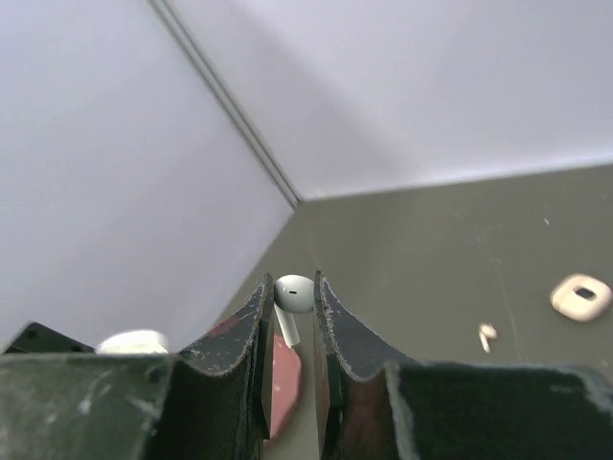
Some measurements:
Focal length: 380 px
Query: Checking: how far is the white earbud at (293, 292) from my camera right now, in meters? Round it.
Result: Around 0.15 meters.
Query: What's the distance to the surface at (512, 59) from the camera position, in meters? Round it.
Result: Around 0.54 meters.
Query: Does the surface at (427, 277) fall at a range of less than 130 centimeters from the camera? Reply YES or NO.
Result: YES.
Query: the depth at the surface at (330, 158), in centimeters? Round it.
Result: Around 85 centimeters.
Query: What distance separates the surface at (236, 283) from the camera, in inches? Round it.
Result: Around 34 inches.
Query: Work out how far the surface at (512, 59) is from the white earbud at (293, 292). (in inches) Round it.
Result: Around 22 inches.
